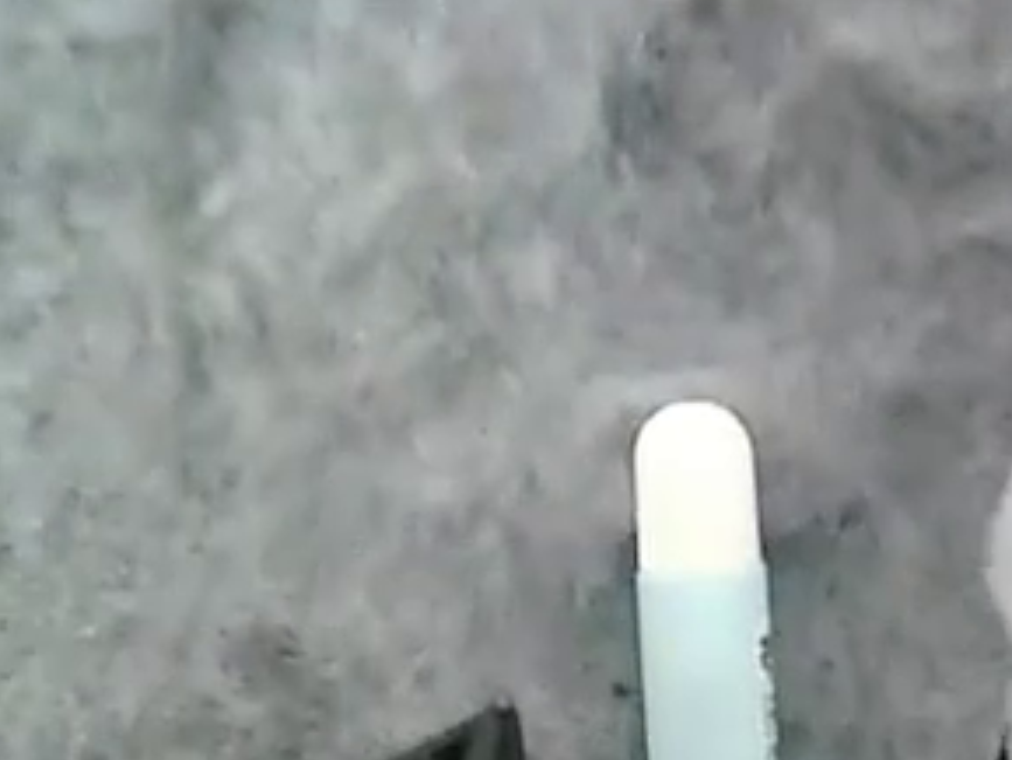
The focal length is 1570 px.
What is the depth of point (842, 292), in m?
0.15
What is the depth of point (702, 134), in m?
0.15
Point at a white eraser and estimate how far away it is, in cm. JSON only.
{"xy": [691, 450], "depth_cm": 14.5}
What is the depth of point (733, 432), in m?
0.15
